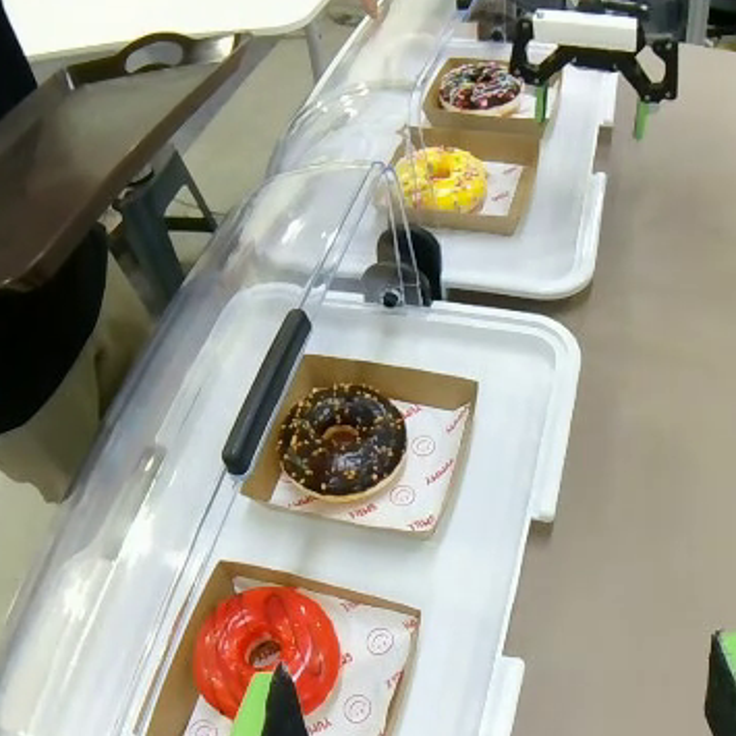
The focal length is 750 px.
Adding atmospheric haze in post, where far objects fade toward gray, which of the dark sprinkled donut located at (482, 86) or the red donut located at (268, 625) would keep more of its original color?
(A) the red donut
(B) the dark sprinkled donut
(A) the red donut
To have a horizontal scan of the image reach the chocolate donut located at (343, 436) before the dark sprinkled donut located at (482, 86), should it begin at the left or right edge?
(A) right
(B) left
(B) left
Would moving the dark sprinkled donut located at (482, 86) rightward in the camera view bring it horizontally closer to the red donut located at (268, 625)?
(A) yes
(B) no
(B) no
Moving at the same steady speed straight from the camera, which could the gripper reach first, the red donut located at (268, 625) or the dark sprinkled donut located at (482, 86)?
(A) the dark sprinkled donut
(B) the red donut
(B) the red donut
